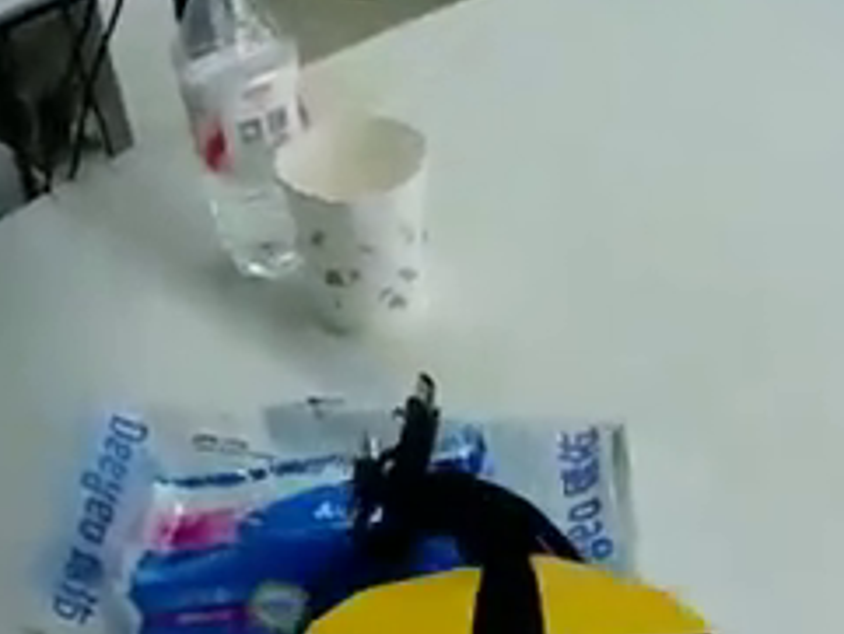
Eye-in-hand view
the bottle at (236,61)–the cup at (355,169) distance (inches) ... 3.0
the cup at (355,169) length (inches) ... 3.8
grip width for the cup at (355,169) (inches) ... 2.1
